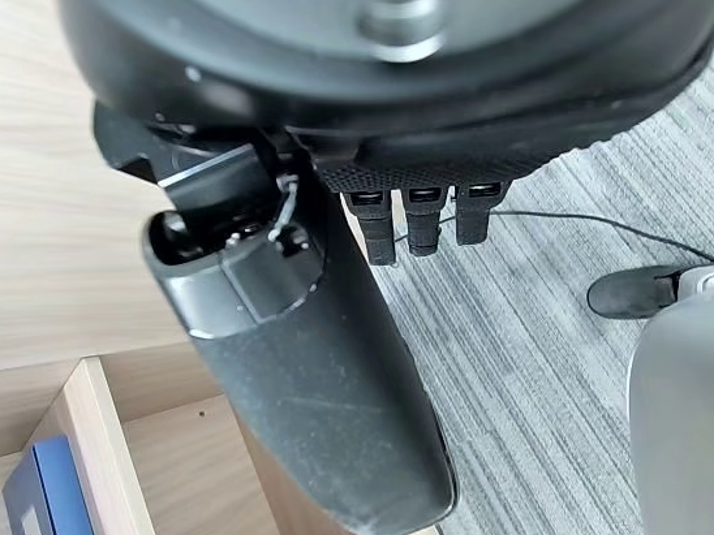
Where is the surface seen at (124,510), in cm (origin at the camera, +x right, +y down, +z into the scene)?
(-25.6, 26.9, 44.0)

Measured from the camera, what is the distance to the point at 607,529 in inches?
21.32

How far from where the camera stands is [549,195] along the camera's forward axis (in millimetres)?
594

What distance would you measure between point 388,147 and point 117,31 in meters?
0.035

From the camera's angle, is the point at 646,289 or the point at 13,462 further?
the point at 13,462

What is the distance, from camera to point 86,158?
315 millimetres

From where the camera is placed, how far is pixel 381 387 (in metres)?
0.075

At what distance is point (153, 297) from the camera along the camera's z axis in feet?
1.532

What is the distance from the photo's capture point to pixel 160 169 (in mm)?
61

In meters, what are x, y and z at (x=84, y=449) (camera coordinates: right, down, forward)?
(-0.332, 0.223, 0.493)

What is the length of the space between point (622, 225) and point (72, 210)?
2.067ft

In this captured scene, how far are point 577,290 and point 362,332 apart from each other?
59.7 centimetres

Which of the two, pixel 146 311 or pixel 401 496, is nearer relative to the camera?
pixel 401 496

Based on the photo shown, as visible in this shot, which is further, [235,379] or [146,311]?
[146,311]

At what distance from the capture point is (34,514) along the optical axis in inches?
19.77

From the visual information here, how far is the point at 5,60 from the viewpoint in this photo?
0.248 m

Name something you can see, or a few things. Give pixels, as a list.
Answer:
- blue folder (54, 520)

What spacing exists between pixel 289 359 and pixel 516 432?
665 millimetres
